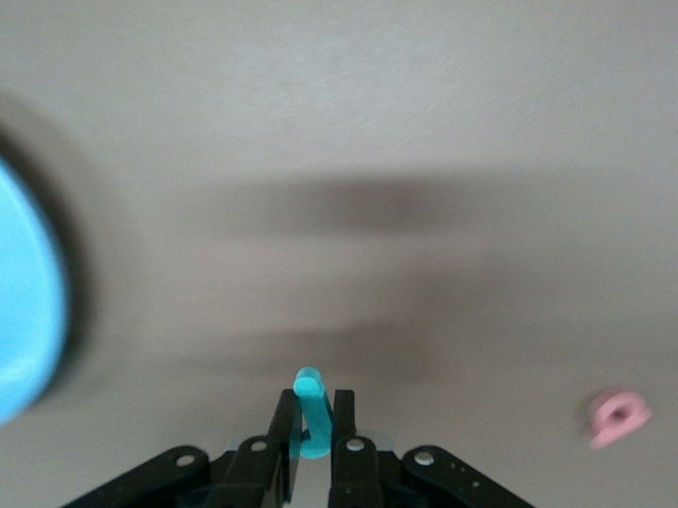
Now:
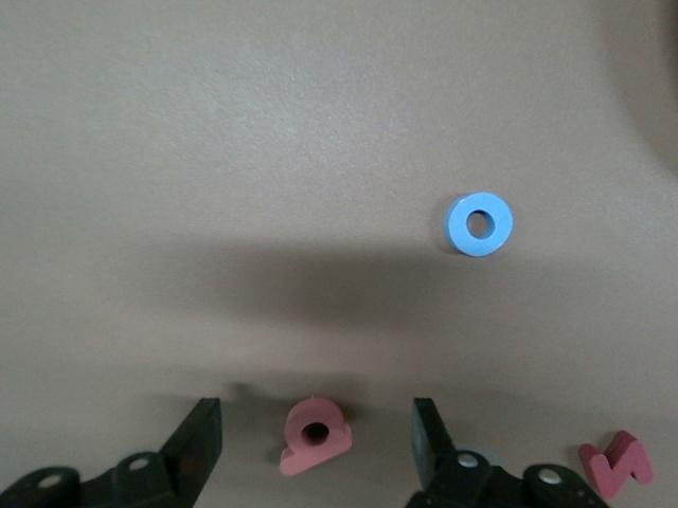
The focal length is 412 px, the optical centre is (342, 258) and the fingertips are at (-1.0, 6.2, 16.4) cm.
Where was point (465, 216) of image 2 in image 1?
out of view
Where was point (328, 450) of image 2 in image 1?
[631, 425]
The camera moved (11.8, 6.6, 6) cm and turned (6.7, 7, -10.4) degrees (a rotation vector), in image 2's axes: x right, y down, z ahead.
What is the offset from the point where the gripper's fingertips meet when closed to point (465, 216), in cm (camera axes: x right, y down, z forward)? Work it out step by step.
Same point in image 1: out of view, so can't triangulate
Depth by eye: about 15.8 cm
Right of the camera = (x - centre x) * depth / focal length = (465 - 342) * 15.8 / 412 = 4.7 cm
Down from the camera = (y - centre y) * depth / focal length = (216 - 258) * 15.8 / 412 = -1.6 cm
From the fingertips = (right, down, depth) - fingertips = (4.7, -1.6, 15.8) - (-1.0, 6.2, 16.4) = (5.7, -7.8, -0.6) cm
If I closed now, would that point be between the fingertips? no
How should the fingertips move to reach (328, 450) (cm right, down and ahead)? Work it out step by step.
Same point in image 1: (631, 425)
Lens distortion: small
With the camera's turn undone = (631, 425) rotated by (-6.7, -7, 10.4) degrees = (539, 515)
Shift in x = 539 - 328 = 211 px
Pixels from centre = 539 - 342 = 197 px
Depth = (focal length * move right - pixels from centre * move ahead) / shift = (412 * 11.8 - 197 * 6) / 211 = (4861.6 - 1182) / 211 = 3679.6 / 211 = 17.4 cm
Right of the camera = (x - centre x) * depth / focal length = (328 - 342) * 17.4 / 412 = -0.6 cm
Down from the camera = (y - centre y) * depth / focal length = (450 - 258) * 17.4 / 412 = 8.1 cm
From the fingertips = (right, down, depth) - fingertips = (-0.6, 8.1, 17.4) - (-1.0, 6.2, 16.4) = (0.4, 1.9, 1.0) cm
If I closed now, would that point be between the fingertips? no
